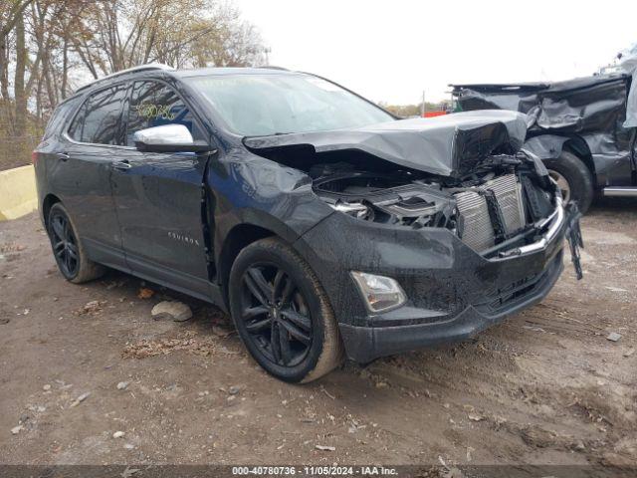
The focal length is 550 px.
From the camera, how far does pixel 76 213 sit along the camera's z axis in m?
4.94

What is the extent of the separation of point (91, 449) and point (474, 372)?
6.96ft

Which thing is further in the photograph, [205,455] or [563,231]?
[563,231]

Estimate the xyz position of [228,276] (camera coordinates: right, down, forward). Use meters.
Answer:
(-0.56, 0.23, 3.43)

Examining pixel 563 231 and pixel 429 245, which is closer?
pixel 429 245

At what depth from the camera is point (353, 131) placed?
10.0ft

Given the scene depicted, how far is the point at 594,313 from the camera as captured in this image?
402cm

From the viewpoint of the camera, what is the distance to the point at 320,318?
2.82 meters

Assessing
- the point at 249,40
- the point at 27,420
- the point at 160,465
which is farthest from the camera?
the point at 249,40

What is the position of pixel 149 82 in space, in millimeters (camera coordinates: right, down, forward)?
(-1240, -1152, 4059)

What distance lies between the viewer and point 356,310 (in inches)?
105

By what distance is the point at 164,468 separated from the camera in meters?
2.59

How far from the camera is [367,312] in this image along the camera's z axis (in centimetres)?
265

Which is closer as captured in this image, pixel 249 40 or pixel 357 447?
pixel 357 447

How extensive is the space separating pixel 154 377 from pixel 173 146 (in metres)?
1.43

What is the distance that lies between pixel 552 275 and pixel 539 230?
309mm

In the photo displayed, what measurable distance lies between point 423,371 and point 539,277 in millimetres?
872

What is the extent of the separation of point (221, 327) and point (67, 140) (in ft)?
7.94

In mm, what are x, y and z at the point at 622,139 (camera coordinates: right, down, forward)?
(3675, -1197, 6676)

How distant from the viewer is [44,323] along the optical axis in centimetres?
454

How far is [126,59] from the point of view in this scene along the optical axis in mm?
26875

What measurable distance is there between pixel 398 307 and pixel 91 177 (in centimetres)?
306

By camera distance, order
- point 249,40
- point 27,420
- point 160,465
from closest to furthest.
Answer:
1. point 160,465
2. point 27,420
3. point 249,40
